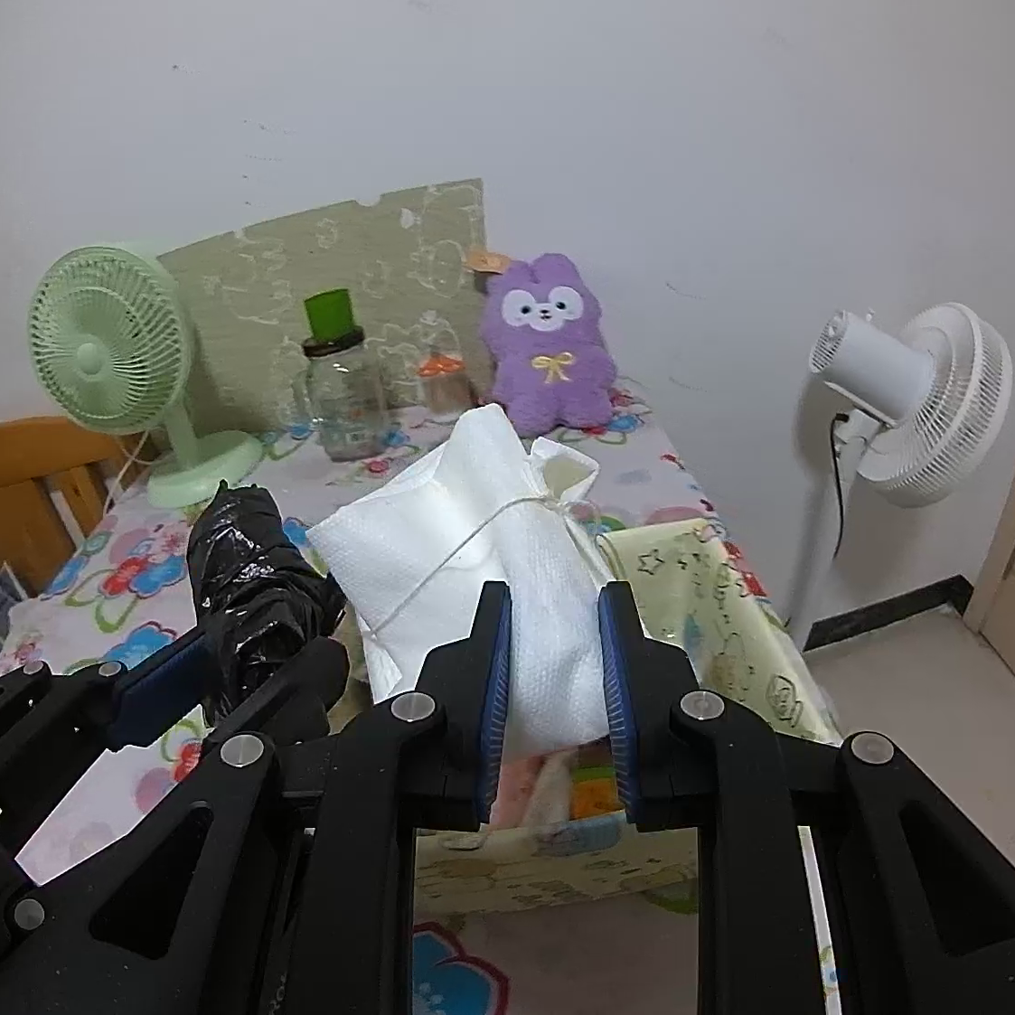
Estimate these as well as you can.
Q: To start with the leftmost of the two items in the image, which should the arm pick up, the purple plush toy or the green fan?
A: The green fan.
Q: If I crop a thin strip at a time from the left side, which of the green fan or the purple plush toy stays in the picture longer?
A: The purple plush toy.
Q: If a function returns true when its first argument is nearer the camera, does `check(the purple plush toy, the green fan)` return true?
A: No.
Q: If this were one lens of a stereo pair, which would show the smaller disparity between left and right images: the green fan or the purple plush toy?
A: The purple plush toy.
